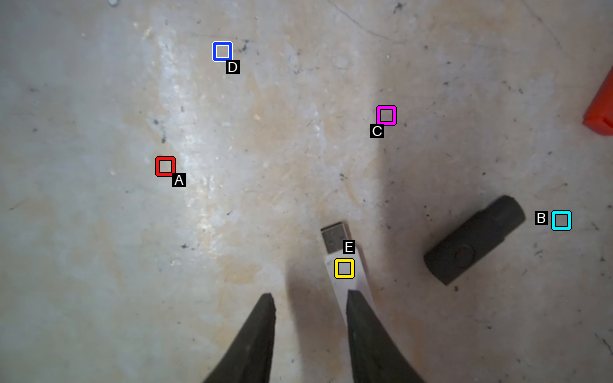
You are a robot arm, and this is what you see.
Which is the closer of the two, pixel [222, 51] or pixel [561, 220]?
Pixel [222, 51].

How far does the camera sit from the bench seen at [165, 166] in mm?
101 millimeters.

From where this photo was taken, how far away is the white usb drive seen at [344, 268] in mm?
111 millimeters.

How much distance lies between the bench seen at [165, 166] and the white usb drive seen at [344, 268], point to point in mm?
100 millimeters.

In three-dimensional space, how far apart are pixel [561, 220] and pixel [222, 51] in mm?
199 millimeters.

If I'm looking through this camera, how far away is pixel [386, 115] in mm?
105 millimeters.

